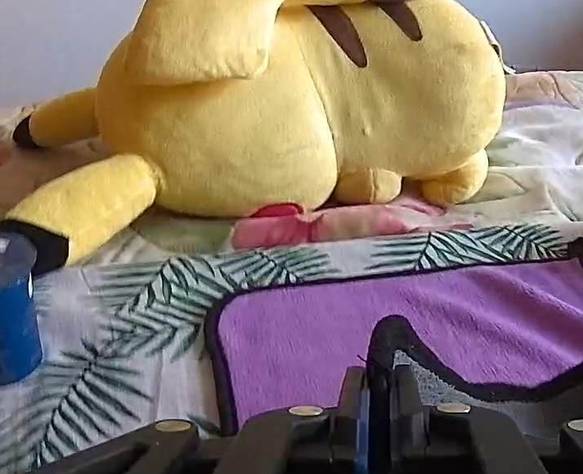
Operator: Any big yellow plush toy in view?
Robot: Yes
Operator: How far is the spot at pixel (23, 214) from the spot at pixel (95, 253) (m)?
Robot: 0.072
Operator: camera to the spot at pixel (569, 178) longer than camera to the spot at pixel (105, 385)?
Robot: Yes
